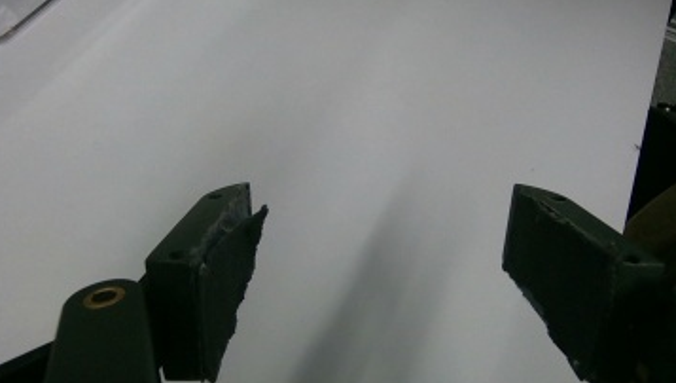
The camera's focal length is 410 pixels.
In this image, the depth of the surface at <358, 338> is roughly sixteen centimetres.
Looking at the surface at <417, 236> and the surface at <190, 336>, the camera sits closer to the surface at <190, 336>.
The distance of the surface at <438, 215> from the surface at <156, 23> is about eighteen centimetres.
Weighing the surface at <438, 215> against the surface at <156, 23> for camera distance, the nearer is the surface at <438, 215>.
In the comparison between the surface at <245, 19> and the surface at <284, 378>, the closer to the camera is the surface at <284, 378>.
